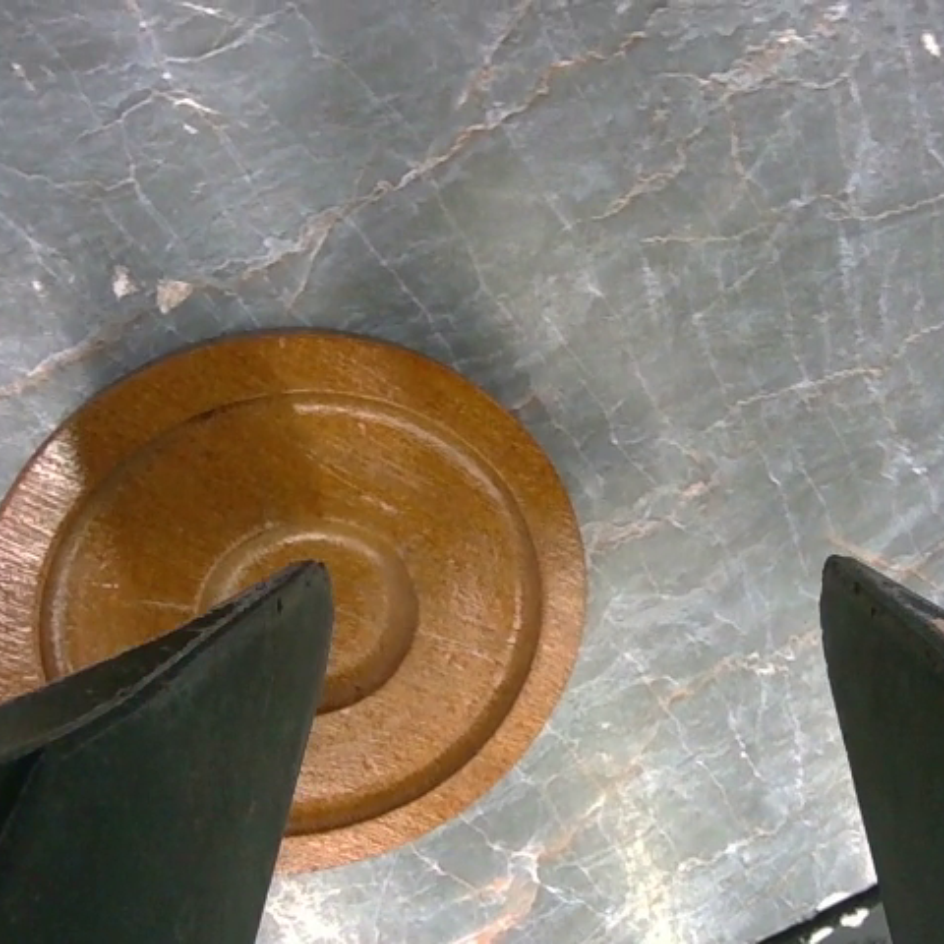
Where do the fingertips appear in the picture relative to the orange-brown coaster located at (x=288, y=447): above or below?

Below

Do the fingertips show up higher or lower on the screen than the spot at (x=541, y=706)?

Higher

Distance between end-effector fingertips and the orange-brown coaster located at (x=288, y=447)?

Around 2.2 inches

